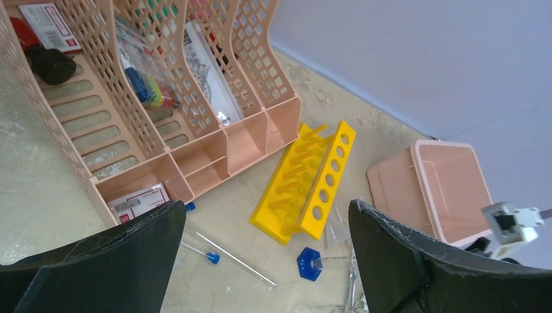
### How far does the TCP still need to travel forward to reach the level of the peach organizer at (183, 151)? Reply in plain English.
The along-axis distance from the fingertips to the peach organizer at (183, 151) works out to 16.8 cm.

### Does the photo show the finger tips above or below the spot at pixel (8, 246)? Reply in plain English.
In the photo, the finger tips are above the spot at pixel (8, 246).

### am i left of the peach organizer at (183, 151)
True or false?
false

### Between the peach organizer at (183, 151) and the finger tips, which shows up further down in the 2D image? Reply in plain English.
In the 2D image, the finger tips appear further down.

